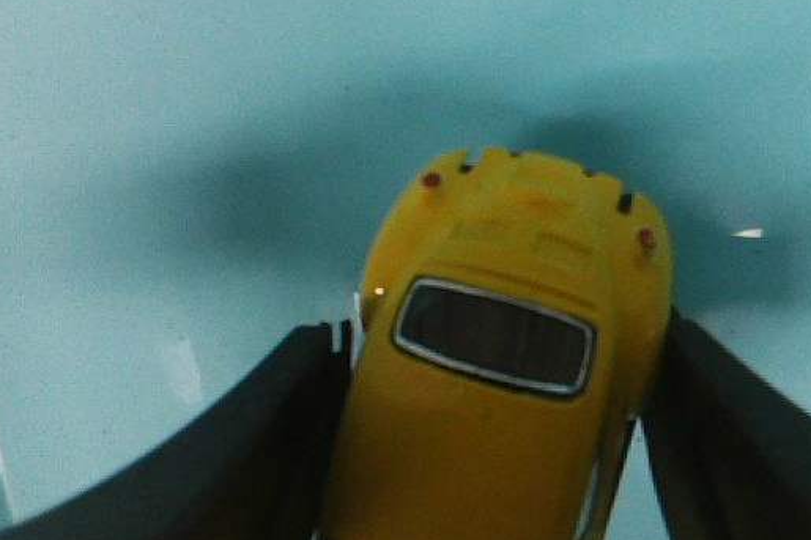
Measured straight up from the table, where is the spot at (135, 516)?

It's 9.1 cm up.

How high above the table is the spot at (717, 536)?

It's 6.6 cm up.

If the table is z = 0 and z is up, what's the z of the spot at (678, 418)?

Its height is 5.2 cm.

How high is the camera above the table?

The camera is at 15.4 cm.

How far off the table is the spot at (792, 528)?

It's 8.4 cm up.

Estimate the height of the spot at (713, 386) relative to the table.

It's 6.3 cm up.

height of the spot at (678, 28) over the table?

Its height is 0.0 cm.

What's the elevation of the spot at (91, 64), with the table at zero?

It's 0.0 cm up.

